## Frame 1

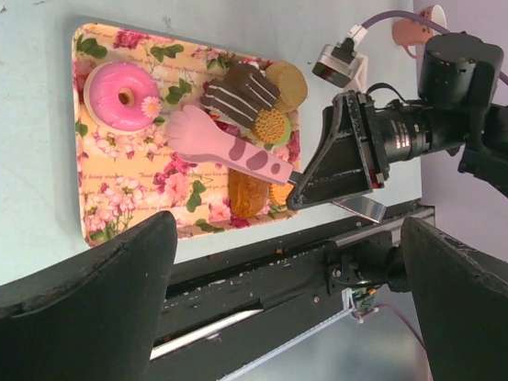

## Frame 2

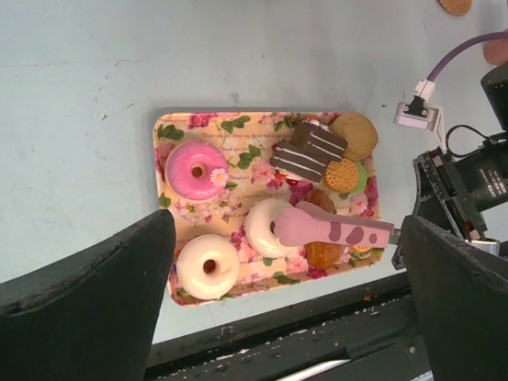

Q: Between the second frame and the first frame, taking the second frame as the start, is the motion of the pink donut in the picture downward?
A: no
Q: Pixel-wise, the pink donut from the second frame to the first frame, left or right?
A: left
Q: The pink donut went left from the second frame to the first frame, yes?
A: yes
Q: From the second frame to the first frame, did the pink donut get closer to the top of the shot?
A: yes
